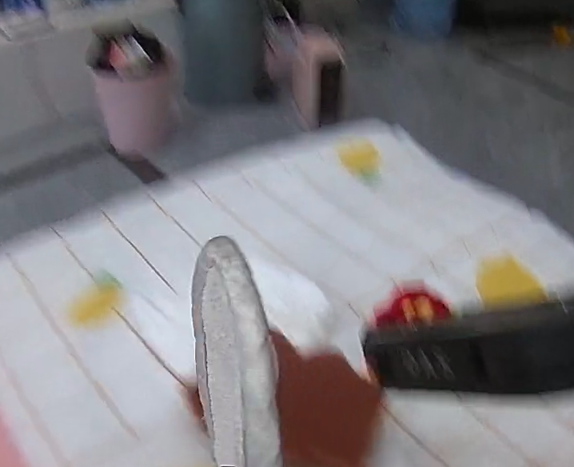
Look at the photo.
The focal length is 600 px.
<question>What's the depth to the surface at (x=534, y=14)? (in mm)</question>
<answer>Approx. 2672 mm</answer>
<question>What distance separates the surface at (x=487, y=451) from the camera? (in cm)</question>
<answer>Approx. 35.1 cm</answer>
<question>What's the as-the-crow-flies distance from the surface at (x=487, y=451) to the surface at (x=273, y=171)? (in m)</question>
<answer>Approx. 0.359 m</answer>
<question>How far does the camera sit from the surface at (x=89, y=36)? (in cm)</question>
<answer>Approx. 154.4 cm</answer>
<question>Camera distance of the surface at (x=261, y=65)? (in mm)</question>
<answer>Approx. 1716 mm</answer>
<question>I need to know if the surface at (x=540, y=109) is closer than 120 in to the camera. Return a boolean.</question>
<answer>True</answer>
